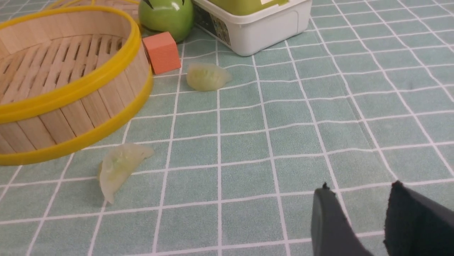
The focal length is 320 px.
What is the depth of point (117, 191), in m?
0.280
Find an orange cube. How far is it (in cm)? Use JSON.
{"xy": [160, 43], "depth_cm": 39.6}
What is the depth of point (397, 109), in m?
0.324
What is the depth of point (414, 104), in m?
0.327
